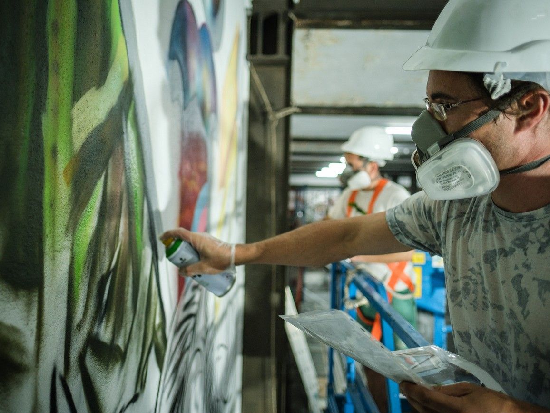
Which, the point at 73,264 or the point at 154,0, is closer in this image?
the point at 73,264

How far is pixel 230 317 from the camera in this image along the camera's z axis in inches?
125

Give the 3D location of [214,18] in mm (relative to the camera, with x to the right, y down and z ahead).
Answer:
(-299, -927, 2210)

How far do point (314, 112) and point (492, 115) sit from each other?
14.0 ft

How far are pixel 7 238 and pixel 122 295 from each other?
511 millimetres

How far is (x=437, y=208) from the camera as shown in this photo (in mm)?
1525

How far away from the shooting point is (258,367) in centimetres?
401

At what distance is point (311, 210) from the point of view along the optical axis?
20.6 m

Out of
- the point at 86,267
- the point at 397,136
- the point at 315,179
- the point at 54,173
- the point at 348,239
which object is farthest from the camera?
the point at 315,179

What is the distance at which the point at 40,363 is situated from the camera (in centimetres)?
79

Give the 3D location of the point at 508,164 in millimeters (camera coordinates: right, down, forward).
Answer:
(640, -116, 1234)

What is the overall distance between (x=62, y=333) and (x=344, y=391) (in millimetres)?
3641

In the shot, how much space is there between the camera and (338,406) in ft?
12.9

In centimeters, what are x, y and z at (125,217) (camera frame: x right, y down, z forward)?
(-39, 3, 117)

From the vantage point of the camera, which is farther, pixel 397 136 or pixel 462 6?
pixel 397 136

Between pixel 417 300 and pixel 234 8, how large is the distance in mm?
3794

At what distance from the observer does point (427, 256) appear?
5064 millimetres

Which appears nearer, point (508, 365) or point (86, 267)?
point (86, 267)

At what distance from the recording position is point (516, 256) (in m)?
1.23

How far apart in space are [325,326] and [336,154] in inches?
464

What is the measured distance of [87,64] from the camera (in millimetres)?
919

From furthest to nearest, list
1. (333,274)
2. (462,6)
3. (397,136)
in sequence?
1. (397,136)
2. (333,274)
3. (462,6)

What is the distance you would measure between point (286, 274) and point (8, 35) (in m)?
4.18
